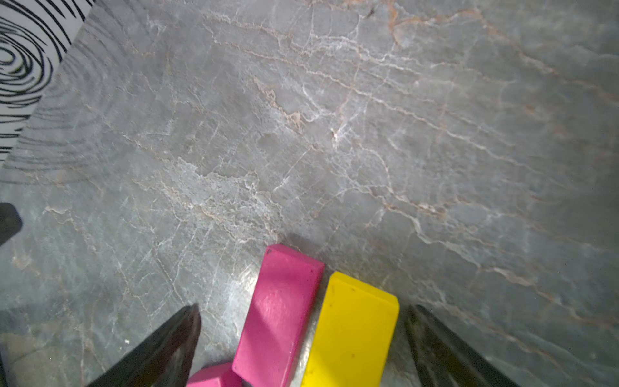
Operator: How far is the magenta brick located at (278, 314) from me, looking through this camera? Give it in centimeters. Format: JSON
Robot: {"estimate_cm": 10.6}
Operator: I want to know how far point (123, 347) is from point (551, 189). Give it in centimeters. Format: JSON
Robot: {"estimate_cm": 25.8}
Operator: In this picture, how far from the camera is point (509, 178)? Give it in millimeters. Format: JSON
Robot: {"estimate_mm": 91}
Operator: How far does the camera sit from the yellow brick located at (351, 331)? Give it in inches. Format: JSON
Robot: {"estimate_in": 3.7}
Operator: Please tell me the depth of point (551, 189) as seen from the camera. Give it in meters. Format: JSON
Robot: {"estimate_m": 0.087}
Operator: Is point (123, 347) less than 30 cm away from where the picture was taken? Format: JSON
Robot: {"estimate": true}
